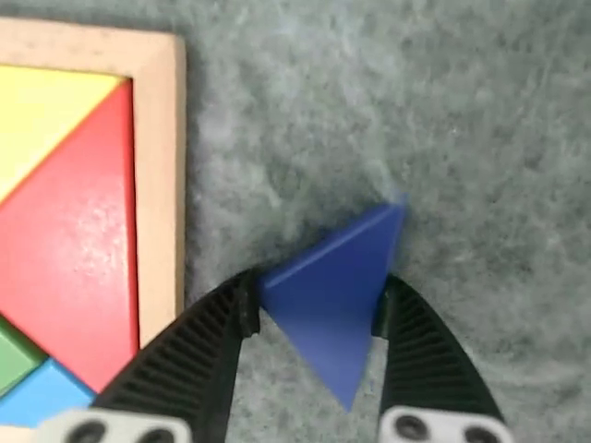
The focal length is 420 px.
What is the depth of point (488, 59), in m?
0.100
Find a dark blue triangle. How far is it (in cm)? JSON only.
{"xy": [332, 294], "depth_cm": 11.0}
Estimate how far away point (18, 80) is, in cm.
9.3
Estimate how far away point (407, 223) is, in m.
0.112
